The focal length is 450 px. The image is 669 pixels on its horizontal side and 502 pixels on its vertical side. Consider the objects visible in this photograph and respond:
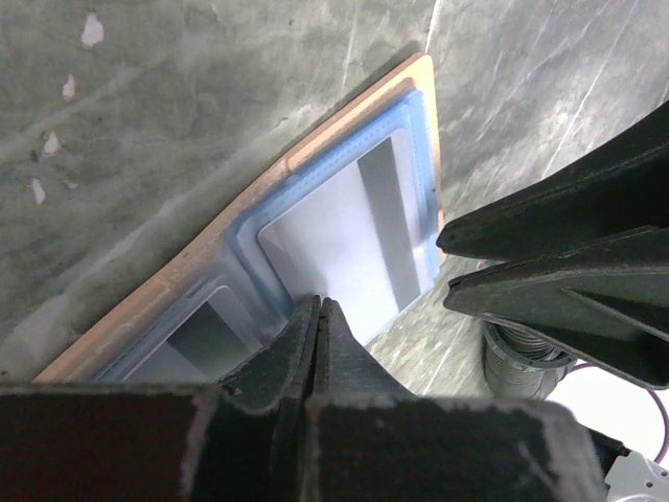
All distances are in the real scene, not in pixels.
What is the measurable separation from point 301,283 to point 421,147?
0.193 ft

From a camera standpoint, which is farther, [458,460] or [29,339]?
[29,339]

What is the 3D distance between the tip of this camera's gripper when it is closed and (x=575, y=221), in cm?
9.2

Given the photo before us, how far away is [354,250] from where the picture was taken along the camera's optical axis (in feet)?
0.485

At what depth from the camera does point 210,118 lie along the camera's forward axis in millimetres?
101

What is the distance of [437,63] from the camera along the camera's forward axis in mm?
152

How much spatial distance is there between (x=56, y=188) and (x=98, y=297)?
0.027 metres

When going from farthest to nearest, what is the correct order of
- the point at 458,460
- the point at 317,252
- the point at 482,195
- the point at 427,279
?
the point at 482,195 → the point at 427,279 → the point at 317,252 → the point at 458,460

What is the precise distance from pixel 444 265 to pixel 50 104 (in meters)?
0.191

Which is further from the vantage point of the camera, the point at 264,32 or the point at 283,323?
the point at 283,323

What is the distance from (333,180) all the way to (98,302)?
67 millimetres

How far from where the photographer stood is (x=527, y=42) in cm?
19.2

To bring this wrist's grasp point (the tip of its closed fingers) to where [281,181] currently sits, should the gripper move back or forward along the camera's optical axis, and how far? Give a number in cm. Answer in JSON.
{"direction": "back", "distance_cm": 2.9}

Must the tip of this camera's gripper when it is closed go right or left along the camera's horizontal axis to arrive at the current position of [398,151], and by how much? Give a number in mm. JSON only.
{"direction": "right", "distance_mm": 24}

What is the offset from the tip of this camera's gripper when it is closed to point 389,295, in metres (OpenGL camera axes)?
(0.025, 0.001, -0.027)

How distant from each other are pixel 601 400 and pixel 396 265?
29.71 inches

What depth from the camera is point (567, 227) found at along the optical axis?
15.7 cm

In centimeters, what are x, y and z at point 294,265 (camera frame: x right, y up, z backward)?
(-1.2, -0.4, -13.3)

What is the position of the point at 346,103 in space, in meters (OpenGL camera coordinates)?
(0.004, 0.042, -0.129)

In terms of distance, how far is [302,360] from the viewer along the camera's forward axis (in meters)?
0.092

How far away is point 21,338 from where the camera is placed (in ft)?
0.301

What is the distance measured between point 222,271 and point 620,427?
0.840m

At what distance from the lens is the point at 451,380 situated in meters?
0.345

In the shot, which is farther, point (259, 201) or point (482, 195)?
point (482, 195)

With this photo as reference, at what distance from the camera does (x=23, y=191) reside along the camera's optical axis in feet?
0.264

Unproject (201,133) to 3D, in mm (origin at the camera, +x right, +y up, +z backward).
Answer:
(-29, 26, -100)

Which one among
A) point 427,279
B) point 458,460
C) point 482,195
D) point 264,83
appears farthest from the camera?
point 482,195
